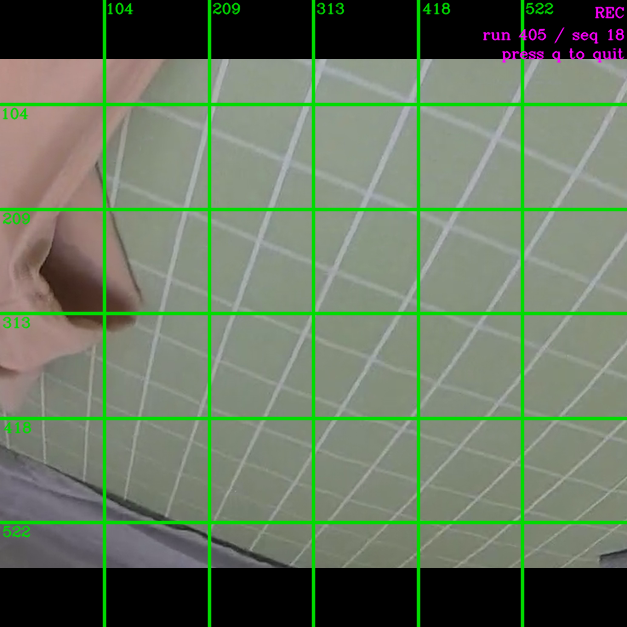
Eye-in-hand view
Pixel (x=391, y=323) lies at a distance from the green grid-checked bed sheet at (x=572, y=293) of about 9.1 cm.
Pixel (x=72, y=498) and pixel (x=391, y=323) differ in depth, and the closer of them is pixel (x=391, y=323).
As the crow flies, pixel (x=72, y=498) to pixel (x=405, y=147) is 44.0 cm.
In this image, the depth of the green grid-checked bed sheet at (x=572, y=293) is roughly 28.6 cm.
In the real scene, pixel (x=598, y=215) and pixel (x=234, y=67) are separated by 16.9 cm, point to point.
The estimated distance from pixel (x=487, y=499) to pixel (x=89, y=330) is 27.5 cm.
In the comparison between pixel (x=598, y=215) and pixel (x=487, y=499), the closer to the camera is pixel (x=598, y=215).
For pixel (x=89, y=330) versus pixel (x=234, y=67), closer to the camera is pixel (x=234, y=67).
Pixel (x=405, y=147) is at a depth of 25.4 cm.
